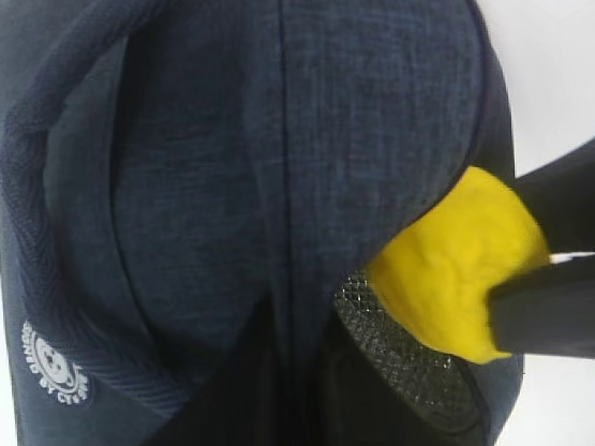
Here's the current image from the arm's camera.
Determine the distance from the point at (552, 385) to the point at (240, 354). Answer in millimetres.
Answer:
305
What's the range from the camera to the point at (561, 133) in millimetres?
Answer:
305
the point at (582, 122) vs the point at (240, 354), which is further away
Answer:
point at (582, 122)
nearer the camera? the point at (315, 329) or the point at (552, 385)
Answer:
point at (315, 329)
